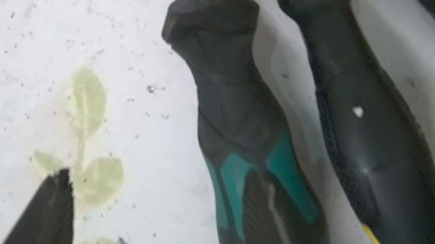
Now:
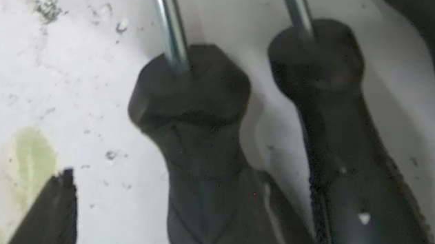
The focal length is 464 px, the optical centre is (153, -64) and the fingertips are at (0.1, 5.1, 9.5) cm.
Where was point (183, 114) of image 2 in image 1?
[203, 22]
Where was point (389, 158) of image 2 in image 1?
[379, 66]
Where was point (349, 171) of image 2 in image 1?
[342, 72]
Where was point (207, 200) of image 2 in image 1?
[226, 101]
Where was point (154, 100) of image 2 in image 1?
[179, 17]
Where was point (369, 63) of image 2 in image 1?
out of view
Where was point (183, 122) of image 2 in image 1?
[204, 30]
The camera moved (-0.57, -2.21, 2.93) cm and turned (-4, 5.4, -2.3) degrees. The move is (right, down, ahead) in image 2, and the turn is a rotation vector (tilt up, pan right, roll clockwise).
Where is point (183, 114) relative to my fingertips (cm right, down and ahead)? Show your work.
Match in image 1: (203, 22)
Lens distortion: small
Corrected for the turn = (203, 22) rotated by (4, -5.4, 2.3) degrees = (156, -10)
Parallax in y = -10 - 114 = -124 px
Pixels from centre = -10 - (-64) = 54 px
Depth = (focal length · move down - pixels from centre · move ahead) / parallax = (464 · (-2.21) - 54 · 2.93) / (-124) = (-1025.44 - 158.22) / (-124) = -1183.66 / (-124) = 9.5 cm
Right of the camera ≈ 0.6 cm
Down from the camera ≈ 3.4 cm
From the fingertips = (right, down, depth) - fingertips = (0.6, 3.4, 9.5) - (0.1, 5.1, 9.5) = (0.5, -1.7, 0.0) cm
Is that point where the fingertips would close? maybe
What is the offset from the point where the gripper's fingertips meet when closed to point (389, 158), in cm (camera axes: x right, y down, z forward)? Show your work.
Match in image 1: (379, 66)
Lens distortion: small
Corrected for the turn = (379, 66) rotated by (4, -5.4, 2.3) degrees = (319, 35)
Parallax in y = 35 - 158 = -123 px
Pixels from centre = 35 - (-64) = 99 px
Depth = (focal length · move down - pixels from centre · move ahead) / parallax = (464 · (-2.21) - 99 · 2.93) / (-123) = (-1025.44 - 290.07) / (-123) = -1315.51 / (-123) = 10.7 cm
Right of the camera ≈ 5.5 cm
Down from the camera ≈ 4.8 cm
From the fingertips = (right, down, depth) - fingertips = (5.5, 4.8, 10.7) - (0.1, 5.1, 9.5) = (5.4, -0.3, 1.2) cm
Is that point where the fingertips would close? no
